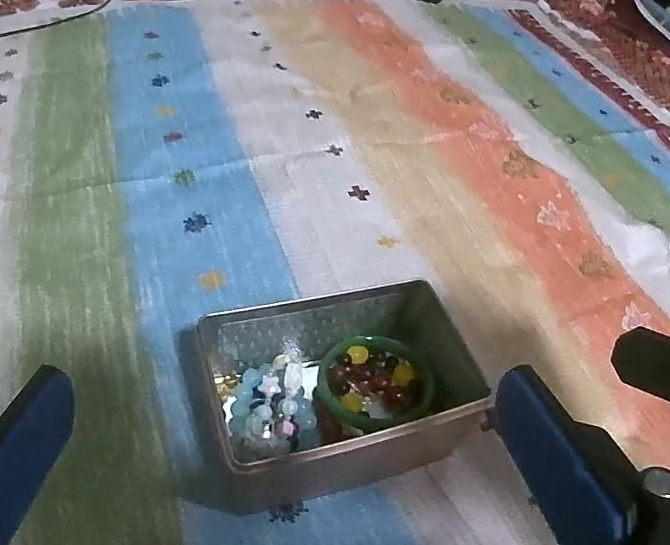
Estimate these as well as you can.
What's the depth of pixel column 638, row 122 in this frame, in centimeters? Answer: 67.2 centimeters
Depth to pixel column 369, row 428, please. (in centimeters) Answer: 29.0 centimeters
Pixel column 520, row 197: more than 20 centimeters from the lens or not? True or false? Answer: True
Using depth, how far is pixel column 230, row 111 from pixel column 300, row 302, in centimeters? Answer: 29.0 centimeters
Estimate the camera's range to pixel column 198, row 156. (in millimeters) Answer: 454 millimeters
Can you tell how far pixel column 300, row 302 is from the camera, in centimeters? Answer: 29.1 centimeters
